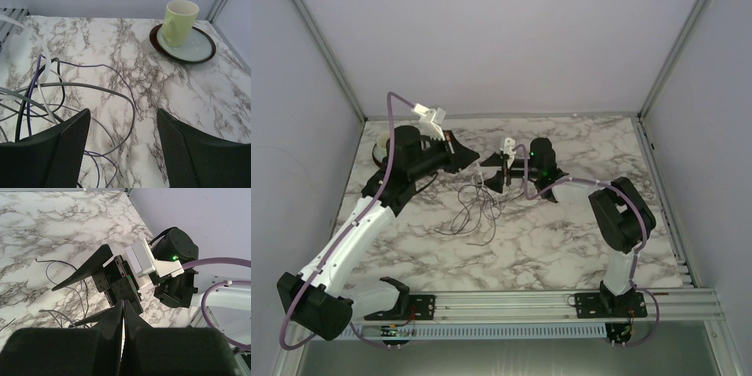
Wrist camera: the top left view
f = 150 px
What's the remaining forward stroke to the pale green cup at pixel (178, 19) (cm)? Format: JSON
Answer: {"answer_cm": 30.8}
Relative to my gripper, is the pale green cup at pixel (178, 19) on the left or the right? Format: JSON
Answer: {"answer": "right"}
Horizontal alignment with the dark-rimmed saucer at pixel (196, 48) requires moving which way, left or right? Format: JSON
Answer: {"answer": "right"}
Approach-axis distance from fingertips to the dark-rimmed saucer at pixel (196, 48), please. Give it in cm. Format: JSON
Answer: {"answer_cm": 32.0}
